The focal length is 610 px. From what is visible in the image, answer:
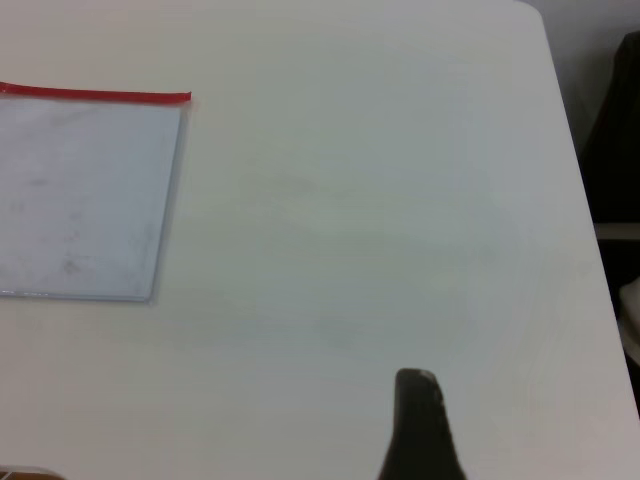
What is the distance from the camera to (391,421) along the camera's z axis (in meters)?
0.467

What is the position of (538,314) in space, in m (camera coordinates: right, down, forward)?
(0.191, 0.059, 0.523)

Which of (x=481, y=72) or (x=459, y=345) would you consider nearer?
(x=459, y=345)

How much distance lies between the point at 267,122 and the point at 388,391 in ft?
0.975

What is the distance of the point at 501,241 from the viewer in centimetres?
56.0

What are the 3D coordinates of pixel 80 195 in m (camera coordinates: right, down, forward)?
(-0.213, -0.045, 0.558)

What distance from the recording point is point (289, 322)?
50.5 cm

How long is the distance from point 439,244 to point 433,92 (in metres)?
0.193

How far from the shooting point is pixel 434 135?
624 mm

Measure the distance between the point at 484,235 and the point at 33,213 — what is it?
0.407m

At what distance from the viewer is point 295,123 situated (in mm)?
621

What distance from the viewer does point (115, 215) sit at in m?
0.548

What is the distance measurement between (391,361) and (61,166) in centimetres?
35.2

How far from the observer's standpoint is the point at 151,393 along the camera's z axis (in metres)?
0.467

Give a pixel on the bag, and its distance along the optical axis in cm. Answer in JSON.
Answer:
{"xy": [80, 190], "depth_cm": 56.0}

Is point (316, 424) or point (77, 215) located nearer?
point (316, 424)

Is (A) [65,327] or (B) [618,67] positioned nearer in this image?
(A) [65,327]

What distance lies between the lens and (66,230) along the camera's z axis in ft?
1.762
